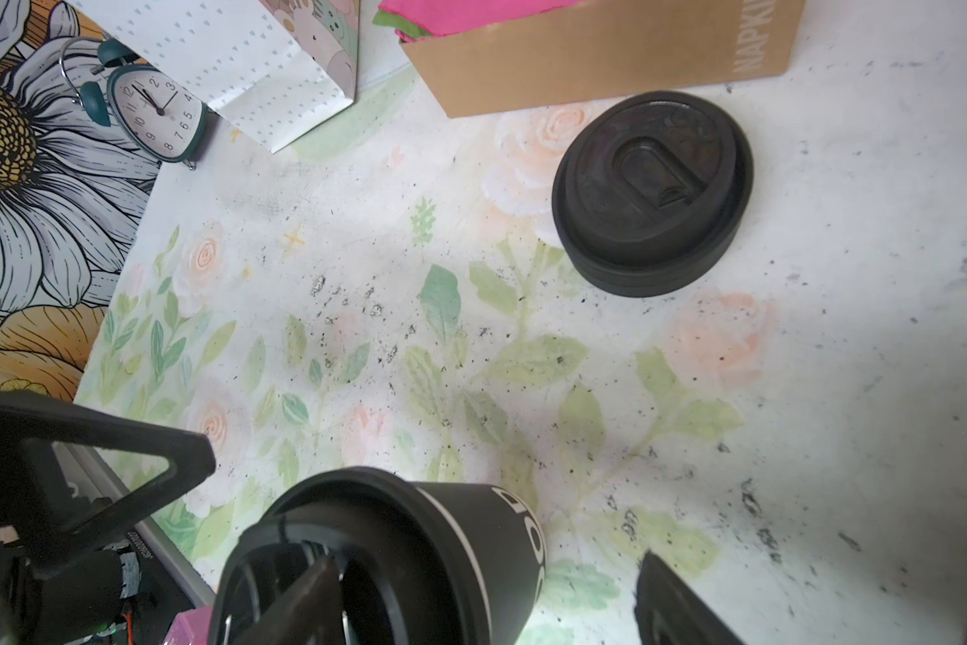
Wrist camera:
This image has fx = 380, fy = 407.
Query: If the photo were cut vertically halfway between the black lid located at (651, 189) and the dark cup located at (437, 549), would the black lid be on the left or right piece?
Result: Right.
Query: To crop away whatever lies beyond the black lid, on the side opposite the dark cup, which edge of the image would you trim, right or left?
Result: Right.
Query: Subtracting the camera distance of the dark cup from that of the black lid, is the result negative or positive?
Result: Positive.
